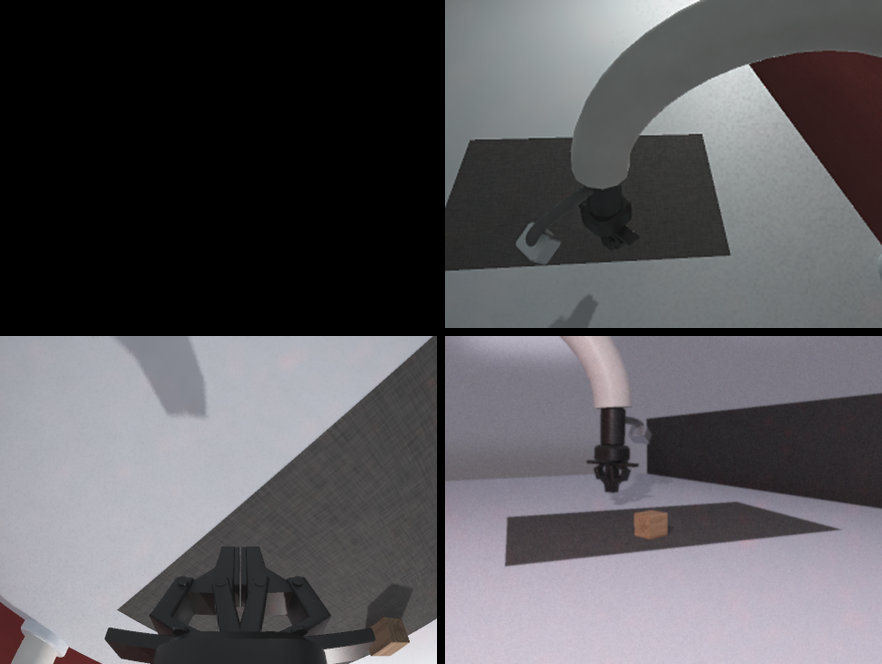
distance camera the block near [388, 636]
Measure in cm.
~17.6 cm
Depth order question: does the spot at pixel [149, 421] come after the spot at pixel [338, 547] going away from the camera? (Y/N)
N
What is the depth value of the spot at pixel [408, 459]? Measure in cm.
~11.6 cm
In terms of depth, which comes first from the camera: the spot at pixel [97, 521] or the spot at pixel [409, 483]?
the spot at pixel [409, 483]
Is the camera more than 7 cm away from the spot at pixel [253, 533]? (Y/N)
Y
